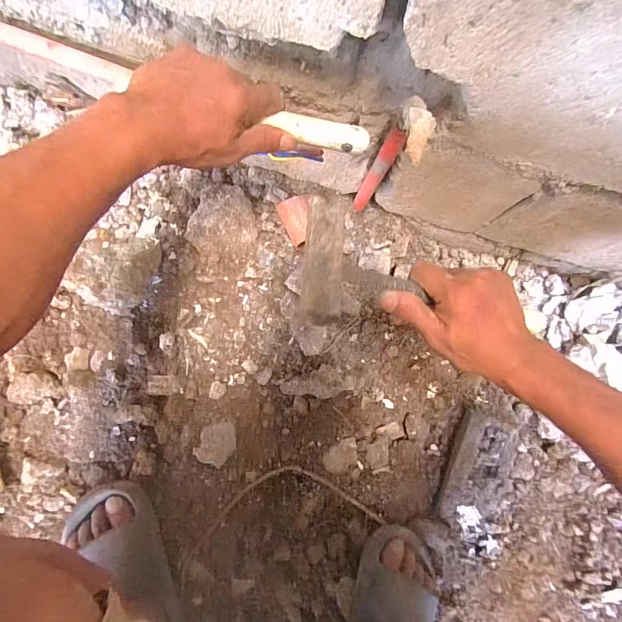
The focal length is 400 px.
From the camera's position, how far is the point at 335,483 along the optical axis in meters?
0.636

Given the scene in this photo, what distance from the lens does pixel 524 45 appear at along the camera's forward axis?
317mm

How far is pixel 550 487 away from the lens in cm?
65.9

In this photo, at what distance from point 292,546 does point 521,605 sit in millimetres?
349

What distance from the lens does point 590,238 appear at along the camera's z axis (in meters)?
0.592

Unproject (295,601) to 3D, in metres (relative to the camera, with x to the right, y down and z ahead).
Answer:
(-0.023, 0.425, 0.590)

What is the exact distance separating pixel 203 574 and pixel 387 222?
0.590 meters

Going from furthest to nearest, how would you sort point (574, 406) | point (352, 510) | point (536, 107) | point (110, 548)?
point (352, 510)
point (110, 548)
point (536, 107)
point (574, 406)

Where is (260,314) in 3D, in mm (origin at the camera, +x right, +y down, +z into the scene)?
(-76, 5, 602)

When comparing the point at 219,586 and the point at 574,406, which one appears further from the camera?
the point at 219,586

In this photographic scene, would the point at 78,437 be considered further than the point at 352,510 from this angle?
No

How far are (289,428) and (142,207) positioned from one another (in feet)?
1.319

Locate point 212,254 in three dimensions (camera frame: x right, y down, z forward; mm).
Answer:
(-147, -85, 601)

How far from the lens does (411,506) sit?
2.014 feet

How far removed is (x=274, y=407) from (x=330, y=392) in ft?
0.298

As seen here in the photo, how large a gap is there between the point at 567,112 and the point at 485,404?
462 mm

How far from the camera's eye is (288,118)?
1.265 feet

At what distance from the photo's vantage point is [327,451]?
64.2cm

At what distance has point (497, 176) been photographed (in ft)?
1.599

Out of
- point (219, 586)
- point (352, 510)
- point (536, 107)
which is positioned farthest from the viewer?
point (352, 510)

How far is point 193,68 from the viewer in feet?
1.099

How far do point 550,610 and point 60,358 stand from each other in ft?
2.683

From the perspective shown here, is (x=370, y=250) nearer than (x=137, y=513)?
No
